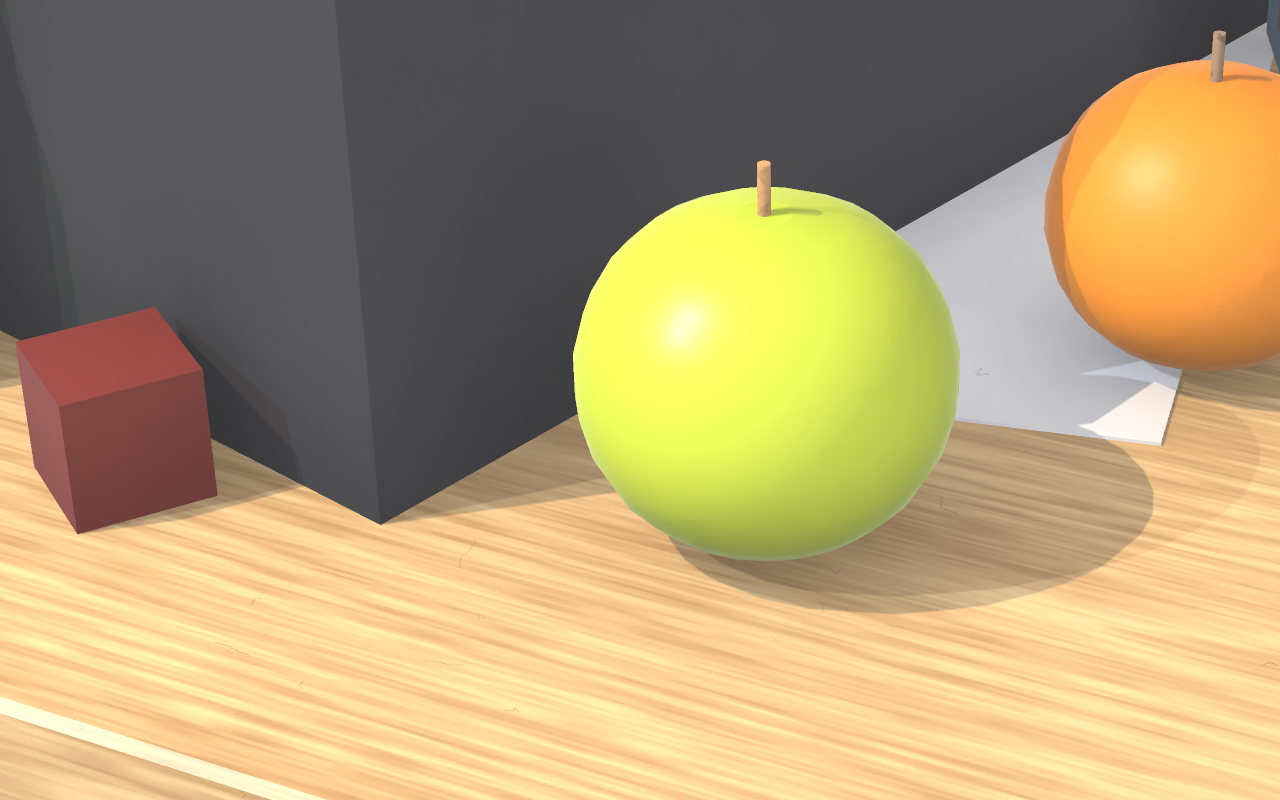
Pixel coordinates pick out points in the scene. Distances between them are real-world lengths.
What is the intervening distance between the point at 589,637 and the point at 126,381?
0.105m

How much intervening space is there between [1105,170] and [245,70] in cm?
17.2

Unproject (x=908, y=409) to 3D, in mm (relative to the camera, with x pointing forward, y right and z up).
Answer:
(549, 48, -2)

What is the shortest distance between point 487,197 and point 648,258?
45mm

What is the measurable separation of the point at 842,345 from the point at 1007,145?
189 millimetres

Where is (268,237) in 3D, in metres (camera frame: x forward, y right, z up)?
(0.583, -0.071, 0.031)

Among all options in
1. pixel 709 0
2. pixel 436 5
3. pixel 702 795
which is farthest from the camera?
pixel 709 0

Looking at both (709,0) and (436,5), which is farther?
(709,0)

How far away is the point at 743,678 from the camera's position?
21.57 inches

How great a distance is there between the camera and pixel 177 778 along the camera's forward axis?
53.4cm

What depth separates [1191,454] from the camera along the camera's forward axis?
23.97 inches

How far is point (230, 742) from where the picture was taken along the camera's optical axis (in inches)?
21.11

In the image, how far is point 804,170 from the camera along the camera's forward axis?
2.168 feet

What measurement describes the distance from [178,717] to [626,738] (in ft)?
0.263

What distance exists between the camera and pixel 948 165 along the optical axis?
27.62 inches

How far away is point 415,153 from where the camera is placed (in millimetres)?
568

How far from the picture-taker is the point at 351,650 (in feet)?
1.835

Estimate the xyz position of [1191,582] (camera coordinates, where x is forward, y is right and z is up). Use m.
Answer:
(0.570, 0.103, -0.034)

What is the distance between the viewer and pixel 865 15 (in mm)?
659

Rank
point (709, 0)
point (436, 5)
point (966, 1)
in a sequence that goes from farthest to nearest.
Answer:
point (966, 1)
point (709, 0)
point (436, 5)

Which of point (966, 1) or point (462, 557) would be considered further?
point (966, 1)

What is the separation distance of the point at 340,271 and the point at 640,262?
5.8 cm

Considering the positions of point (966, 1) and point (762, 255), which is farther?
point (966, 1)
